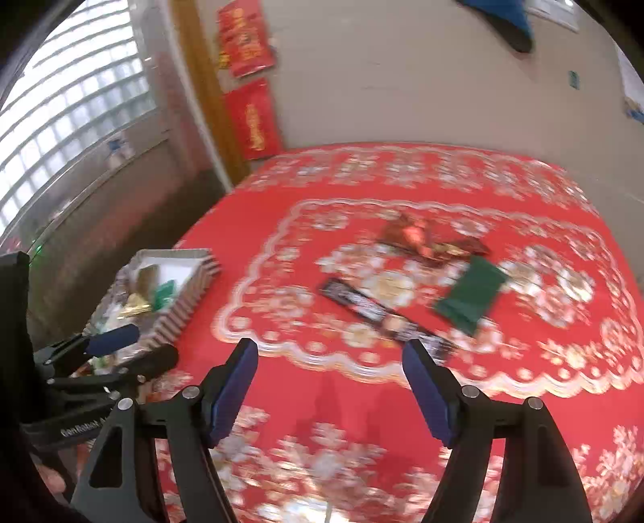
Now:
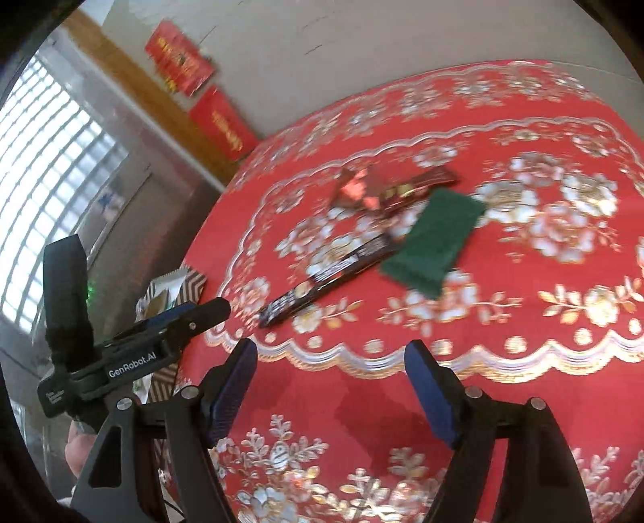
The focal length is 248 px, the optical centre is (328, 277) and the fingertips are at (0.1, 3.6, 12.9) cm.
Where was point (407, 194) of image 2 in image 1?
[455, 254]
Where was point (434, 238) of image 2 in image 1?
[475, 293]
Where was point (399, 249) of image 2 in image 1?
[446, 294]
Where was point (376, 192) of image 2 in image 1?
[429, 243]
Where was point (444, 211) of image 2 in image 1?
[483, 275]
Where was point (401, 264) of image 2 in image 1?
[451, 307]
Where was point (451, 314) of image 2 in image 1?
[484, 349]
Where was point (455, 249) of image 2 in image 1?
[487, 304]
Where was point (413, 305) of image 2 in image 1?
[457, 339]
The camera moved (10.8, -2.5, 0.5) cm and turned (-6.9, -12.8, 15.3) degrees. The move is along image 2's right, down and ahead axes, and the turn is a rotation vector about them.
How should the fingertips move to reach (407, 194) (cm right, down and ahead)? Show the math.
Match in image 1: (455, 254)
Lens distortion: too large to triangulate
Estimated depth ≈ 20.7 cm
Right of the camera ≈ 7.1 cm
Down from the camera ≈ -7.4 cm
Offset = (right, down, depth) − fingertips = (7.1, -7.4, 20.7) − (0.1, 3.6, 12.9) = (7.0, -11.0, 7.8) cm
Would the fingertips close on that exact spot? no
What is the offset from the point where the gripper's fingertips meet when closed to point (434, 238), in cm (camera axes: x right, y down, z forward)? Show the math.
Match in image 1: (475, 293)
Lens distortion: too large to triangulate
Estimated depth ≈ 17.3 cm
Right of the camera ≈ 8.0 cm
Down from the camera ≈ -2.9 cm
Offset = (right, down, depth) − fingertips = (8.0, -2.9, 17.3) − (0.1, 3.6, 12.9) = (7.9, -6.5, 4.4) cm
Would the fingertips close on that exact spot? no
